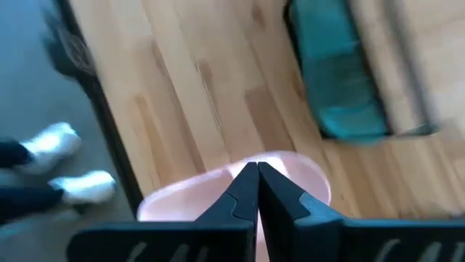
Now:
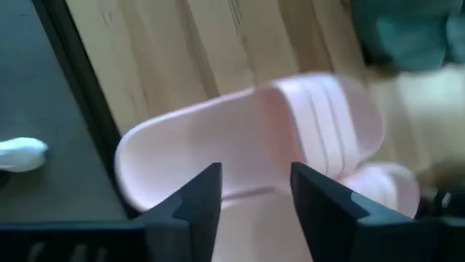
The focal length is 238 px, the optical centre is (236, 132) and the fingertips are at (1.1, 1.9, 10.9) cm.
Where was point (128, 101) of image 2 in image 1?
[149, 178]
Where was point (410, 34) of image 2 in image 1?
[350, 118]
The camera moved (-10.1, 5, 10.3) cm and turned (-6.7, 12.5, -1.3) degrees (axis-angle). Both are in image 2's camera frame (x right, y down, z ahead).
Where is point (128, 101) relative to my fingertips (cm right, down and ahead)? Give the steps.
Match in image 1: (149, 178)
Lens distortion: small
Corrected for the turn = (149, 178) rotated by (6.7, -12.5, 1.3) degrees = (85, 150)
Parallax in y = 150 − 101 = 49 px
Pixels from centre = 150 − 132 = 18 px
Depth = (focal length × move down − pixels from centre × move ahead) ÷ parallax = (238 × 5 − 18 × 10.3) ÷ 49 = (1190 − 185.4) ÷ 49 = 1004.6 ÷ 49 = 20.5 cm
Right of the camera = (x − centre x) × depth ÷ focal length = (128 − 236) × 20.5 ÷ 238 = -9.3 cm
Down from the camera = (y − centre y) × depth ÷ focal length = (101 − 132) × 20.5 ÷ 238 = -2.7 cm
From the fingertips = (right, down, depth) − fingertips = (-9.3, -2.7, 20.5) − (1.1, 1.9, 10.9) = (-10.4, -4.6, 9.6) cm
Between the fingers? no
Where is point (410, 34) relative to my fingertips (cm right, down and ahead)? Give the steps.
Match in image 1: (350, 118)
Lens distortion: small
Corrected for the turn = (350, 118) rotated by (6.7, -12.5, 1.3) degrees = (293, 94)
Parallax in x = 293 − 410 = -117 px
Pixels from centre = 293 − 236 = 57 px
Depth = (focal length × move right − pixels from centre × move ahead) ÷ parallax = (238 × (-10.1) − 57 × 10.3) ÷ (-117) = (-2403.8 − 587.1) ÷ (-117) = -2990.9 ÷ (-117) = 25.6 cm
Right of the camera ≈ 18.9 cm
Down from the camera ≈ -10.7 cm
From the fingertips = (right, down, depth) − fingertips = (18.9, -10.7, 25.6) − (1.1, 1.9, 10.9) = (17.8, -12.6, 14.7) cm
Between the fingers? no
